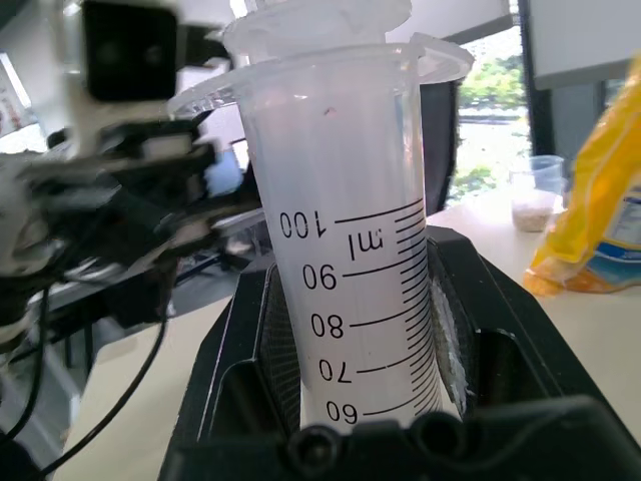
What's the depth of point (591, 230) in this frame (millimetres)? A rough figure will do. Return JSON.

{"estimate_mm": 343}

Which one's further back, point (98, 59) or point (290, 169)? Return JSON.

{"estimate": "point (98, 59)"}

Can you estimate how far point (98, 59) is from point (591, 230) (millimetres)? A rough figure will do. Return JSON.

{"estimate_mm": 383}

Tell me how far into the scene point (279, 42) sits, measured from the camera. [millimetres] A rough figure will do. Return JSON.

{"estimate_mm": 72}

depth check: point (408, 250) vs point (527, 231), which is farther
Return JSON.

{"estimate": "point (527, 231)"}

how far away is point (426, 254) from the camera in this shot
[millimetres] A rough figure will do. Return JSON.

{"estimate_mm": 79}

Find the distance between point (290, 169) and point (279, 42). [millimetres] A rough figure will do. Return JSON.

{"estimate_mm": 24}

